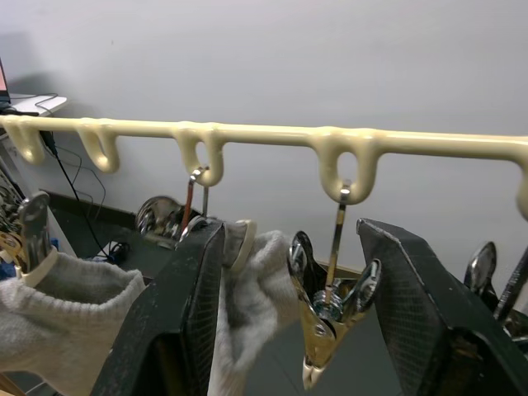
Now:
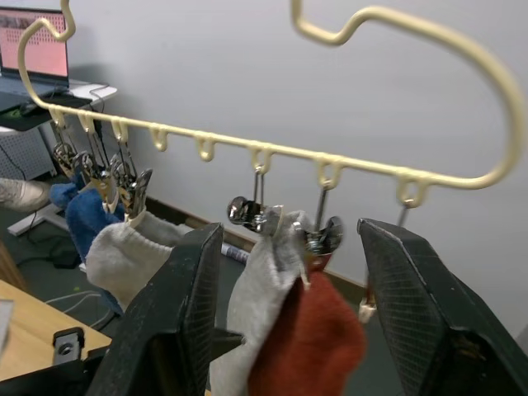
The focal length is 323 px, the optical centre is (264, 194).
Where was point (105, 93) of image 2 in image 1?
[53, 104]
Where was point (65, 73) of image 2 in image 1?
[4, 87]
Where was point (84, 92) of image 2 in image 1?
[29, 106]
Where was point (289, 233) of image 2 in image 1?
moved
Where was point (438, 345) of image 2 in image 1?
on the gripper
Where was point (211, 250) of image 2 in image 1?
on the gripper
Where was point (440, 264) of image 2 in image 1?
on the gripper
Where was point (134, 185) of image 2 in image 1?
moved
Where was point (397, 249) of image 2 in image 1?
on the gripper
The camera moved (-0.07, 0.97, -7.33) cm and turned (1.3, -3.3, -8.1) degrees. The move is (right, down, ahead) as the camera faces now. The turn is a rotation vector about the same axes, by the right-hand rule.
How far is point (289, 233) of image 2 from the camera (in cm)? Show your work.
Match in image 1: it moved, so can't triangulate
Estimated depth ≈ 18.3 cm
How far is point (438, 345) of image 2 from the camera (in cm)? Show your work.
Match in image 1: it moves with the camera, so can't triangulate
Estimated depth ≈ 6.1 cm
